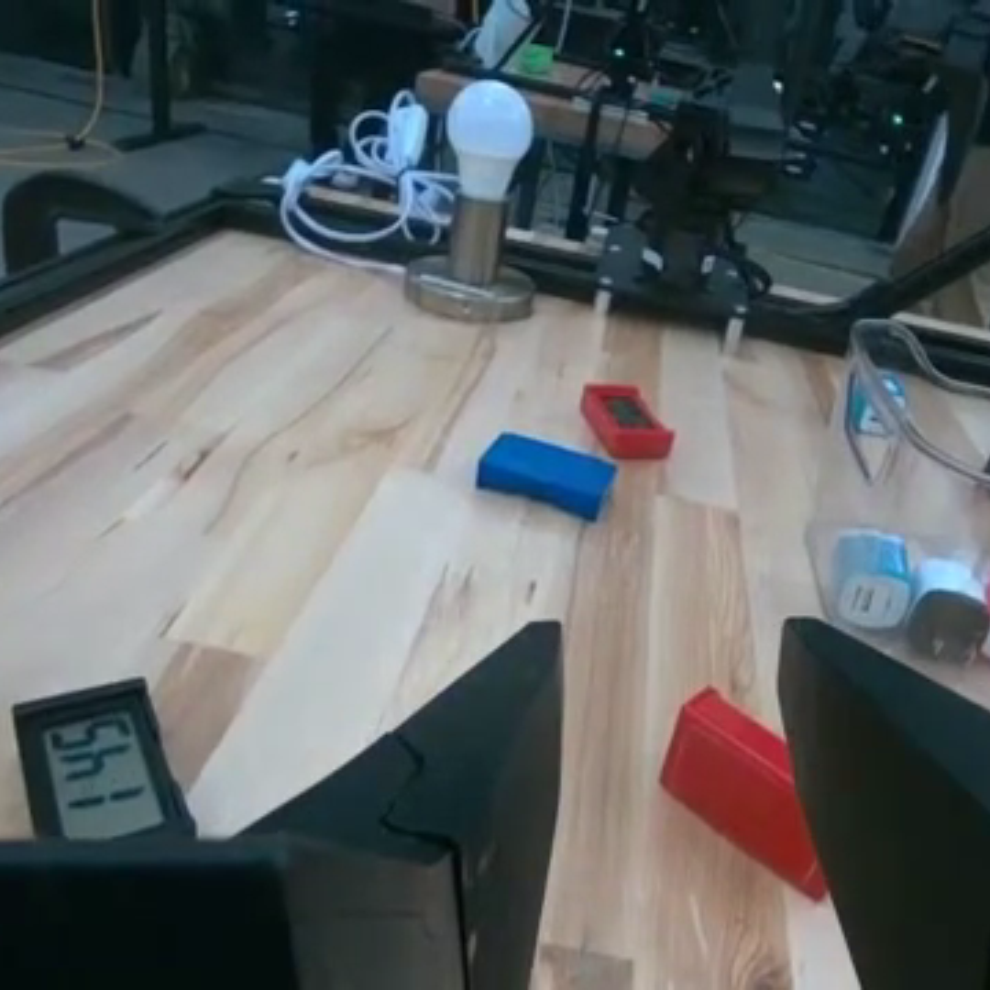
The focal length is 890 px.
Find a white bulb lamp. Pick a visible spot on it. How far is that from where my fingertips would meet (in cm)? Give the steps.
Where the fingertips would meet: pixel (685, 658), depth ≈ 11.0 cm
White bulb lamp: pixel (466, 287), depth ≈ 65.4 cm
Forward = object depth - fingertip depth = 65.4 - 11.0 = 54.4 cm
Right of the fingertips ≈ -11.1 cm
Down from the fingertips ≈ -17.7 cm
Total distance = √(forward² + right² + down²) = √(54.4² + (-11.1)² + (-17.7)²) = 58.3 cm
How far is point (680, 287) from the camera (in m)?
0.723
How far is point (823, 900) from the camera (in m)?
0.265
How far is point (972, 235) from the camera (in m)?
0.694
